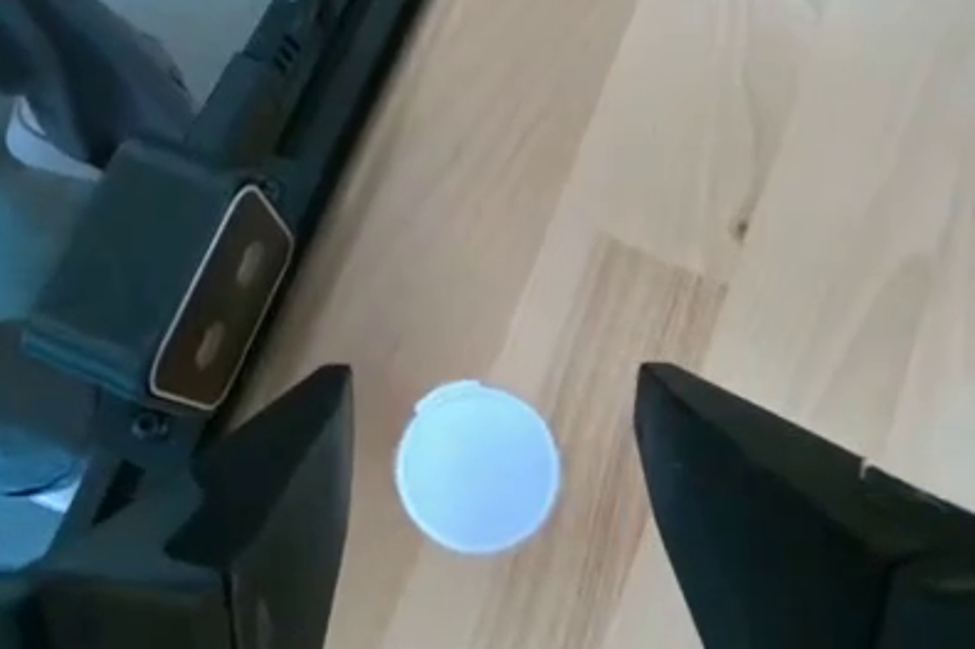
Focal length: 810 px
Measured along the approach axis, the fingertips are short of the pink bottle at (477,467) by 1.6 cm.
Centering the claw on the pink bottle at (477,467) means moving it 0.2 cm left and 2.0 cm down.
